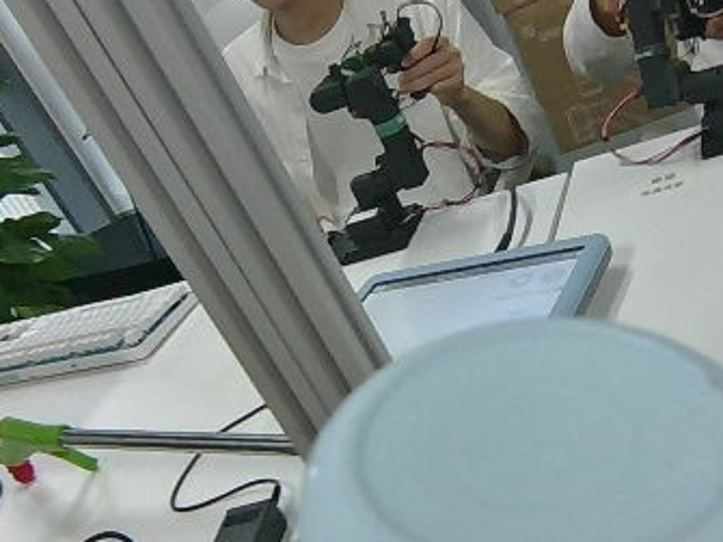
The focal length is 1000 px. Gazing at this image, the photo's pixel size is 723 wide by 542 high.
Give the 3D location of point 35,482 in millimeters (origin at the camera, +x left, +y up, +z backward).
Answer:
(349, -228, -1143)

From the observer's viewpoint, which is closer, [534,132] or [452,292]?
[452,292]

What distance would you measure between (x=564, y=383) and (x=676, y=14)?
3.443 feet

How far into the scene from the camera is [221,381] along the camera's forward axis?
3.709ft

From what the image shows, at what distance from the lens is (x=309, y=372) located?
48.7 centimetres

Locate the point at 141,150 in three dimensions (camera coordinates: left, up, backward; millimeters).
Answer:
(93, 52, -442)

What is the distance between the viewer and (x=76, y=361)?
4.389 ft

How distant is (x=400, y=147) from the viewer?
3.845ft

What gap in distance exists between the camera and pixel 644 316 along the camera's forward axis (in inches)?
33.75

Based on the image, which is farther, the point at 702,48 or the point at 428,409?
the point at 702,48

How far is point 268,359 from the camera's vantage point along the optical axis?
19.54 inches

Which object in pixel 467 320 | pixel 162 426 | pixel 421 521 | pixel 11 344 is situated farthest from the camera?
pixel 11 344

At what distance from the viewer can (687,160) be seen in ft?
3.465

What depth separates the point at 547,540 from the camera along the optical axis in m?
0.100

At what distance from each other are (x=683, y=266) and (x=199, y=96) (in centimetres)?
59.7

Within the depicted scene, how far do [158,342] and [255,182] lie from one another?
0.885m

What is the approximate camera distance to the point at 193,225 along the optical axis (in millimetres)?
457

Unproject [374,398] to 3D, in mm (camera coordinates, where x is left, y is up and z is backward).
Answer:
(-2, -16, -125)

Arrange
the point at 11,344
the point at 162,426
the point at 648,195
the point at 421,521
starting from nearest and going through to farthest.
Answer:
the point at 421,521 < the point at 648,195 < the point at 162,426 < the point at 11,344

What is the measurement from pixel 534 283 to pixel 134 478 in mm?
446

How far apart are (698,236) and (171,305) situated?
0.703m

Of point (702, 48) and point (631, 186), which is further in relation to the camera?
point (702, 48)

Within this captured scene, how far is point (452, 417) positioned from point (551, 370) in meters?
0.015
